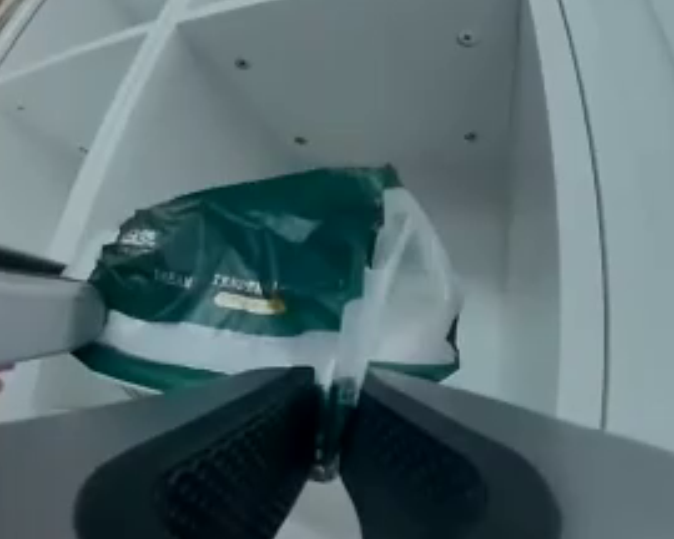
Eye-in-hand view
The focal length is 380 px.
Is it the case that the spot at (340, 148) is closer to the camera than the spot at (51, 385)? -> no
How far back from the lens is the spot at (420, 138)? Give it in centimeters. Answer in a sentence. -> It's about 34.9cm away.
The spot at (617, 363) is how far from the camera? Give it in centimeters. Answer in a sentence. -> I'd say 11.1cm.
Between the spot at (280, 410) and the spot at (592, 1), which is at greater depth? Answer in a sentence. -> My answer is the spot at (592, 1).
